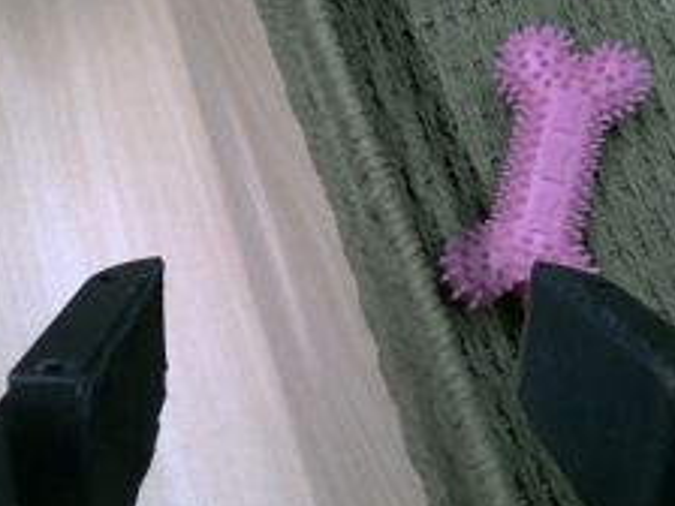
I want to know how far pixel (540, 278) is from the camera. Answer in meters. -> 0.10
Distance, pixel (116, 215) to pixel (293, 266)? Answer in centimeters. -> 8
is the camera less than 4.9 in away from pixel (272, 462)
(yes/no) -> No
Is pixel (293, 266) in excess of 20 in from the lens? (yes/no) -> No
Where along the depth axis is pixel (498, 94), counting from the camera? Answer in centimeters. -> 29
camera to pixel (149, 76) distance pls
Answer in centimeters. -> 31
